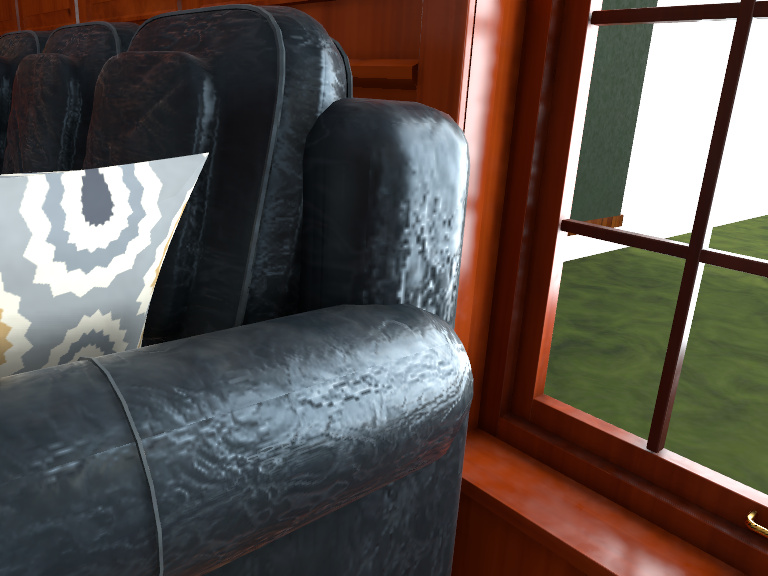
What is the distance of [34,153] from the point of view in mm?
1071

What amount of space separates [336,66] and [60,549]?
545 millimetres

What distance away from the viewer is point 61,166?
1044mm

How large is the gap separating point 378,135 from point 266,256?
0.186 m

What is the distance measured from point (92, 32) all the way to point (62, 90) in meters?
0.132

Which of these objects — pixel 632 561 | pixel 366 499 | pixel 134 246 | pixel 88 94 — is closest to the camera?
pixel 134 246

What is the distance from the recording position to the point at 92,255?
1.703 feet

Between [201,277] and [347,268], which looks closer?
[347,268]

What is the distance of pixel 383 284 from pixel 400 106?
0.195 metres

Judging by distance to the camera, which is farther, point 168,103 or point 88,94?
point 88,94

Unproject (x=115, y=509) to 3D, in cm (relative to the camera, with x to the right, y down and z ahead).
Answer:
(-18.7, 15.4, 43.1)

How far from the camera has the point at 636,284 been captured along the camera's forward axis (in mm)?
4272

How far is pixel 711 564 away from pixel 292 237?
27.17 inches

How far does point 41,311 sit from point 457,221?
438mm

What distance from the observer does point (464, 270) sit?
97.8cm

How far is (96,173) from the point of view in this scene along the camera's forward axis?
1.682 feet

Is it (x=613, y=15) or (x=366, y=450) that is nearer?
(x=366, y=450)

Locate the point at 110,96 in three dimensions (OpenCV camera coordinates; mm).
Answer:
(-363, -254, 820)

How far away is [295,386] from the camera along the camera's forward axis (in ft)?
1.787

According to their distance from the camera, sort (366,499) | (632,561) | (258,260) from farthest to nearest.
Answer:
1. (632,561)
2. (258,260)
3. (366,499)

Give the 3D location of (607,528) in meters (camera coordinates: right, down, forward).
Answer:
(0.315, 0.339, 0.871)

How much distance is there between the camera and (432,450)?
66.0 centimetres

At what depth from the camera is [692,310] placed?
2.768 ft
